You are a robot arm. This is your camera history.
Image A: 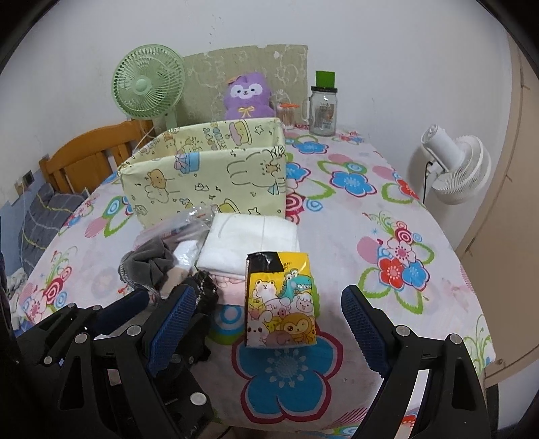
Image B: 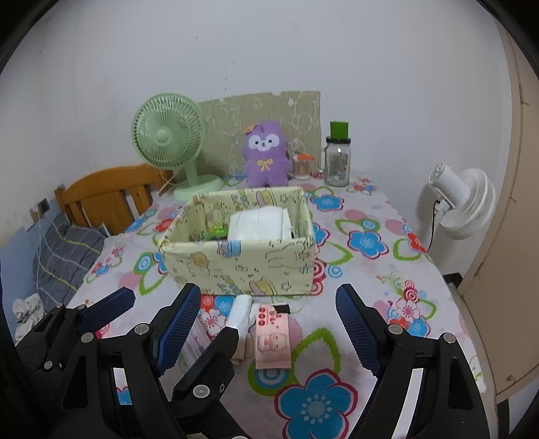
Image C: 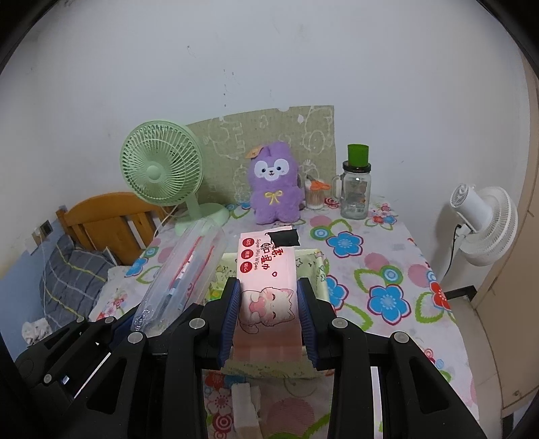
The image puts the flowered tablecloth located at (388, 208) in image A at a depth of 26.8 cm.
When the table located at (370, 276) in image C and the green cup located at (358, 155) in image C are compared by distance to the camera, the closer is the table.
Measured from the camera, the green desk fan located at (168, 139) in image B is 43.9 cm away.
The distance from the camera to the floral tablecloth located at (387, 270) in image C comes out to 34.8 cm.
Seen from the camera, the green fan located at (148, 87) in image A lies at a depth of 35.1 cm.
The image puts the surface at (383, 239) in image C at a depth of 42.4 cm.
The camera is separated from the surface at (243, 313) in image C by 11.4 cm.
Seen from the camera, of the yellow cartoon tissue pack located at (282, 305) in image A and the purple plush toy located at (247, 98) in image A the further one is the purple plush toy.
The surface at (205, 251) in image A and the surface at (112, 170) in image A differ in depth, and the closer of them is the surface at (205, 251) in image A.
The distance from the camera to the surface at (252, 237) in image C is 15.0 cm.
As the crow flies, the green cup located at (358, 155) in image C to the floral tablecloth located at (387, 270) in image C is 25.9 cm.
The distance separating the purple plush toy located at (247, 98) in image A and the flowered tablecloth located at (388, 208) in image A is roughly 45.5 cm.
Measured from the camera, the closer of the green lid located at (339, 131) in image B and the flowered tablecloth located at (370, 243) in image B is the flowered tablecloth.
